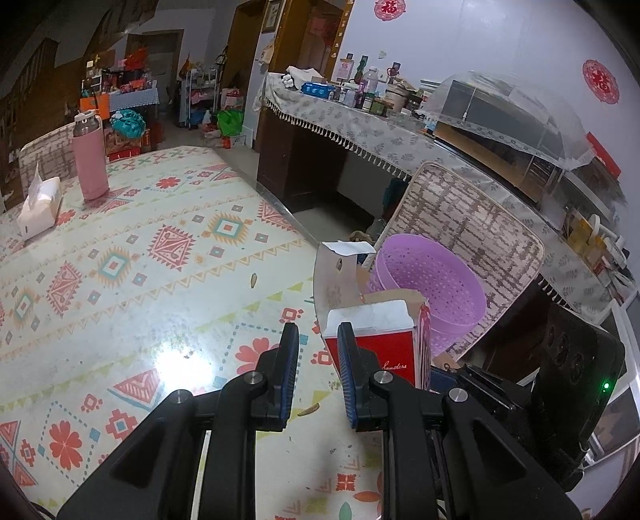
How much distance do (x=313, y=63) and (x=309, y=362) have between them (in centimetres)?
294.0

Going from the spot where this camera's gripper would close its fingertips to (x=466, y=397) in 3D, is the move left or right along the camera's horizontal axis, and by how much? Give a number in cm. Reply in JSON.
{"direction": "right", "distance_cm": 5.1}

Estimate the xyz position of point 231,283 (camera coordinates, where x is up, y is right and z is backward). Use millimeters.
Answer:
(-21, -105, -284)

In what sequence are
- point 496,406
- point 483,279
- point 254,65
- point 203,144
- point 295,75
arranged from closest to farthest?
1. point 496,406
2. point 483,279
3. point 295,75
4. point 254,65
5. point 203,144

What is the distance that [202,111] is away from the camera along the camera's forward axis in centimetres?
289.9

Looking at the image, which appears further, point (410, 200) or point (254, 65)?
point (254, 65)

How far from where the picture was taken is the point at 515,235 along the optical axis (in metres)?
0.445

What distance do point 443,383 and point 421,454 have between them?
0.139 m

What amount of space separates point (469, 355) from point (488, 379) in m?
1.331

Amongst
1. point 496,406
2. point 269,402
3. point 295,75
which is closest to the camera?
point 269,402

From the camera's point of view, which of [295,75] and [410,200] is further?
[295,75]

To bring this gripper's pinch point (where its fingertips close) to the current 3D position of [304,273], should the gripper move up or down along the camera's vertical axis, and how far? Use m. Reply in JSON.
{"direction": "up", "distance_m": 0.025}

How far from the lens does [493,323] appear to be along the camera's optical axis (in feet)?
1.682

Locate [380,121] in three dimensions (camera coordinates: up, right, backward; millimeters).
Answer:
(624, 264, -903)

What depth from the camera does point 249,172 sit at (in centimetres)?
219.0

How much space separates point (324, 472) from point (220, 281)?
23.7cm

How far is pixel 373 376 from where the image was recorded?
0.080 meters

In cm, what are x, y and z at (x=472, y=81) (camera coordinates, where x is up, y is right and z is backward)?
(71.0, 58.7, -59.7)

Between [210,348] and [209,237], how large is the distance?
6.99 inches

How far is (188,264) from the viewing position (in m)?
0.287

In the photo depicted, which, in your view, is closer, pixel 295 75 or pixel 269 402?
pixel 269 402

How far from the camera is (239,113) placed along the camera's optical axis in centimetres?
254.8

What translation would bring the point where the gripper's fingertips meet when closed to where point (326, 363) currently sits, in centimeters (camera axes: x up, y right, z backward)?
(-6.5, 0.8, -10.7)

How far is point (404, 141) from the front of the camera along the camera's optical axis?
2.829 ft

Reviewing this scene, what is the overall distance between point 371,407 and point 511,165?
3.188 feet

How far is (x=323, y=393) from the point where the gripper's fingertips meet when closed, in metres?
0.120

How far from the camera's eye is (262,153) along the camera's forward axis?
5.432 ft
